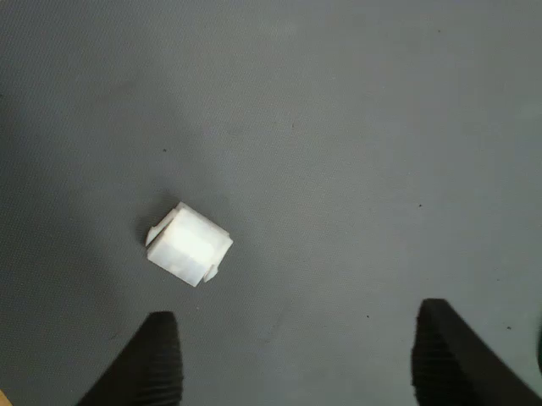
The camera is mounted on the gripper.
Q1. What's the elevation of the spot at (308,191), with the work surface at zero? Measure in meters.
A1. 0.000 metres

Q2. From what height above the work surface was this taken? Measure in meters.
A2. 0.201 metres

